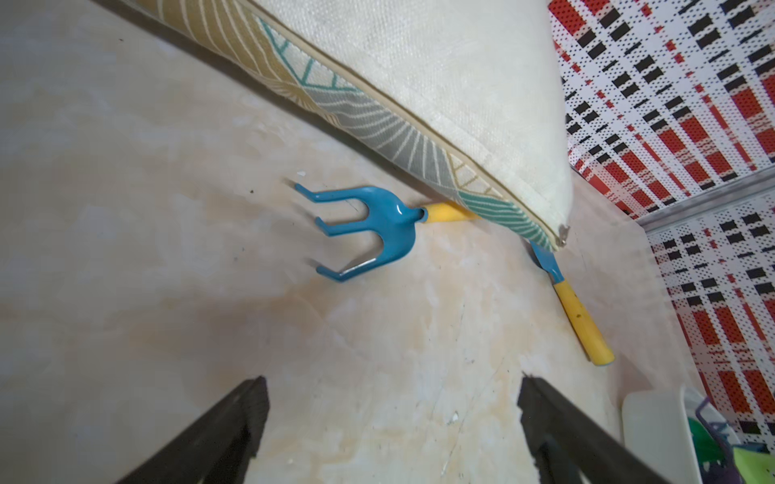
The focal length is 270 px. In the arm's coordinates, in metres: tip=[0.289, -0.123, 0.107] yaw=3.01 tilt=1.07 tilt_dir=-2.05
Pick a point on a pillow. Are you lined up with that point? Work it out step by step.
Pillow: pixel (461, 84)
Going straight down, the gripper lands at: (307, 395)
Offset right in the picture ≈ 0.030 m
Offset up in the picture ≈ 0.147 m
Picture right, in the arm's axes = (cos(yaw), sin(yaw)) = (cos(3.01), sin(3.01)) = (-0.991, 0.131)
Picture up, in the arm's axes = (-sin(yaw), cos(yaw)) = (-0.131, -0.991)
Move = offset right × picture right + offset up × picture up = 0.030 × (-0.991, 0.131) + 0.147 × (-0.131, -0.991) = (-0.049, -0.142) m
New position = tip + move = (0.289, -0.123) + (-0.049, -0.142) = (0.240, -0.265) m
Distance to move = √((-0.049)² + (-0.142)²) = 0.150 m
Lined up (within 0.02 m)? 0.150 ≥ 0.02, so no
